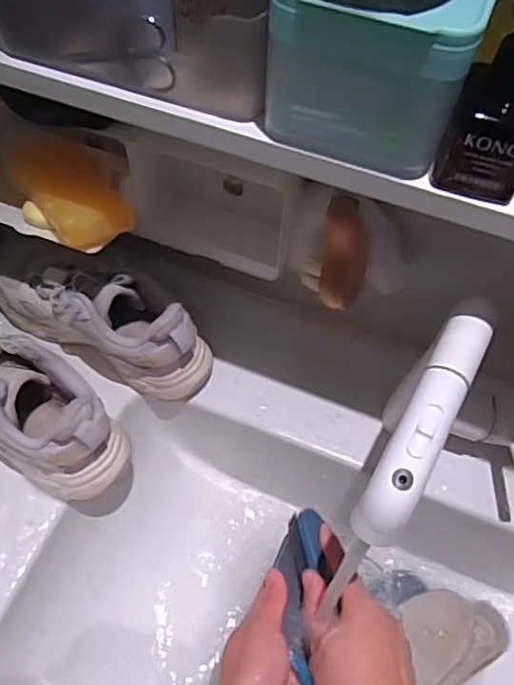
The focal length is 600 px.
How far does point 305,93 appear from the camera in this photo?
29.3 cm

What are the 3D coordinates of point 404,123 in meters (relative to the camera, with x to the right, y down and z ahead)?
(0.068, -0.101, 0.284)

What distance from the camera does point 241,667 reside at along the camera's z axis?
38.3 cm

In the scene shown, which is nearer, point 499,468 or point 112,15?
point 112,15

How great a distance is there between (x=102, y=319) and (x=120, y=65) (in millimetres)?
234

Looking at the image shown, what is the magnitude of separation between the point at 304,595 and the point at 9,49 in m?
0.413

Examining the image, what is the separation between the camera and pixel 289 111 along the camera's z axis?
1.002 ft

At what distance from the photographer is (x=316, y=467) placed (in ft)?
1.858

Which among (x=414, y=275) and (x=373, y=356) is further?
(x=373, y=356)

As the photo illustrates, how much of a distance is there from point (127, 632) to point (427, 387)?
384 millimetres

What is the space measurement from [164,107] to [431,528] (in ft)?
1.667

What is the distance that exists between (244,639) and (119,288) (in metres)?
0.302

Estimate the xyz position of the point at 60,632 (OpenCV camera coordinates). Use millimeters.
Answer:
(-175, 258, 515)

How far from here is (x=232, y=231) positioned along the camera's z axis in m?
0.561

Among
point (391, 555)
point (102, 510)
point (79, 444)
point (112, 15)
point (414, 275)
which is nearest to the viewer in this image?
point (112, 15)

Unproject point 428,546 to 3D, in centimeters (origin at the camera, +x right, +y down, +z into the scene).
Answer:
(18.3, 21.9, 64.2)

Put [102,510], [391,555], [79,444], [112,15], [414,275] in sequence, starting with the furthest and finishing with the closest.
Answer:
1. [391,555]
2. [102,510]
3. [414,275]
4. [79,444]
5. [112,15]

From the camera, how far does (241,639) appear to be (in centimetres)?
40.3

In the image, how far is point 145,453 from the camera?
616 mm

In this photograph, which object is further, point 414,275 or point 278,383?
point 278,383

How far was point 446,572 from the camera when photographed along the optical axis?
62.6 centimetres

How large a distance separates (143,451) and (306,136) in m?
0.400

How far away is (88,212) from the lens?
444mm
